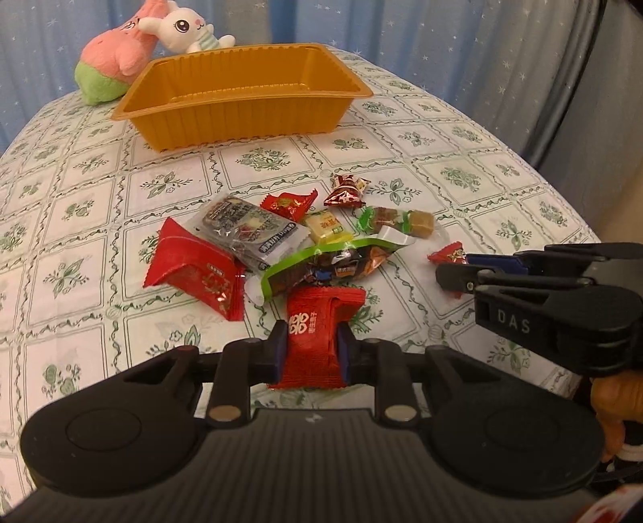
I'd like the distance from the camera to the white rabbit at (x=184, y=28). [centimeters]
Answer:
The white rabbit at (x=184, y=28) sits 38.2 cm from the camera.
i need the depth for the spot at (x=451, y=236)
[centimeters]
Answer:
The camera sees the spot at (x=451, y=236) at a depth of 24.0 cm.
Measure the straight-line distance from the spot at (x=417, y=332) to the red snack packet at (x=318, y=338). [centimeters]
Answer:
The 3D distance between the spot at (x=417, y=332) and the red snack packet at (x=318, y=338) comes to 8.1 cm.
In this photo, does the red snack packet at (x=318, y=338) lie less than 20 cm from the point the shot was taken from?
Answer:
yep
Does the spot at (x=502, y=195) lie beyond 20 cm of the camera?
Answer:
yep
